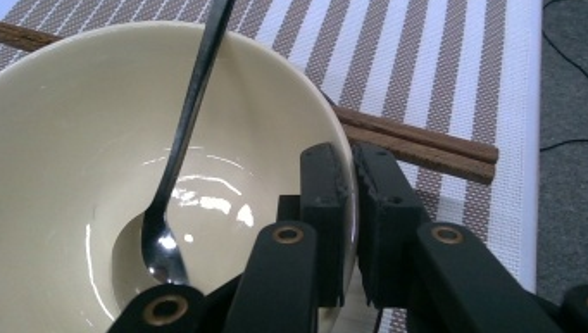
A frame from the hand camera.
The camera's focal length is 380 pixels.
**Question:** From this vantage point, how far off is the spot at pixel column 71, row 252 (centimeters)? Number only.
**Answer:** 12.6

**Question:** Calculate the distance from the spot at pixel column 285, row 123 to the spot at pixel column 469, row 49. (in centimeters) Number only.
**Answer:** 14.2

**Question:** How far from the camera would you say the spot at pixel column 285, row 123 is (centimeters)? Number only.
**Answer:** 11.7

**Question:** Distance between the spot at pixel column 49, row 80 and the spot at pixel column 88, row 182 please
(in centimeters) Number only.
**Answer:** 4.4

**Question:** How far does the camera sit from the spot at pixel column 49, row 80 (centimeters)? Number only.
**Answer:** 10.3

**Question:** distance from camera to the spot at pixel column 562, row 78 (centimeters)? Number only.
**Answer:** 93.4

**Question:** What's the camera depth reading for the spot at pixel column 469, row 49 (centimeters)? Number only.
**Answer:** 20.2

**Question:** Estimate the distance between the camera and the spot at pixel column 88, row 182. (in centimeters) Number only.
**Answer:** 13.5

